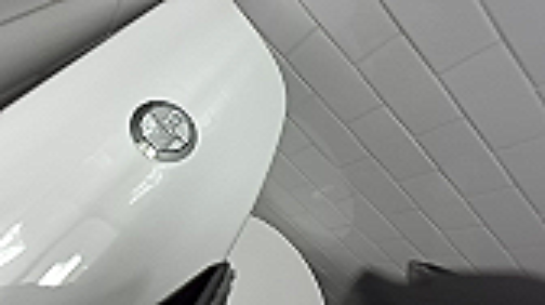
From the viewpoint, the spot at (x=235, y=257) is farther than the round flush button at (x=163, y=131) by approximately 40 centimetres.
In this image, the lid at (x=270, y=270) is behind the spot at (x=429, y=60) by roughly 33 centimetres.
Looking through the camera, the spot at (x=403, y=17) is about 36 centimetres away.
